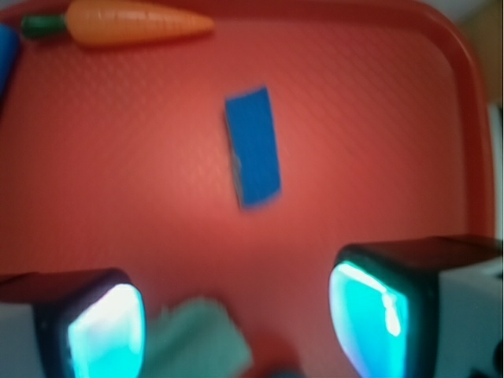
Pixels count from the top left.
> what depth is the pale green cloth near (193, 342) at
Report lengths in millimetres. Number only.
155
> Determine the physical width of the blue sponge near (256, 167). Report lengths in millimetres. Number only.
26
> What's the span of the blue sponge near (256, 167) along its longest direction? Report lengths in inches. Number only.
3
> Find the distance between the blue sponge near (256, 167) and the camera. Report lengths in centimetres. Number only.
15
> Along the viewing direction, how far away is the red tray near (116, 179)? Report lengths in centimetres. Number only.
17
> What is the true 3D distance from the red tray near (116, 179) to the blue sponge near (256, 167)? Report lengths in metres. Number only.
0.09
